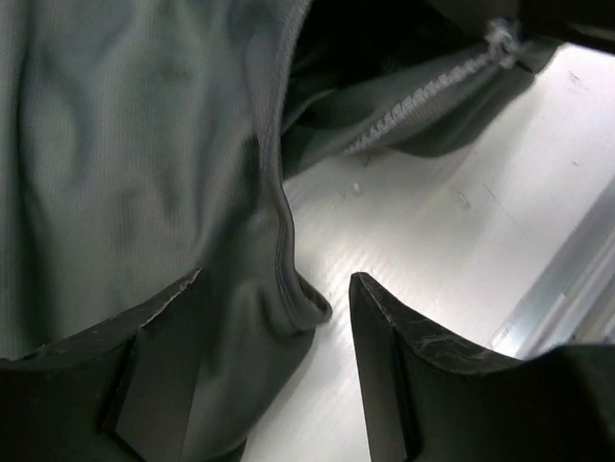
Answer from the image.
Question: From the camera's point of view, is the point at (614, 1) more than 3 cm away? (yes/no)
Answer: Yes

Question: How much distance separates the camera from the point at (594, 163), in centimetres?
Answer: 22.1 cm

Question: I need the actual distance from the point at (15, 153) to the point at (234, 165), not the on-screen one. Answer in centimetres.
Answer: 8.0 cm

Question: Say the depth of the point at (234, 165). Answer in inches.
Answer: 6.4 in

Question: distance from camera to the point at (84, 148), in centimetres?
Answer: 15.0 cm

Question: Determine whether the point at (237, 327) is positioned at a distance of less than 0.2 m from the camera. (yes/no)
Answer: Yes

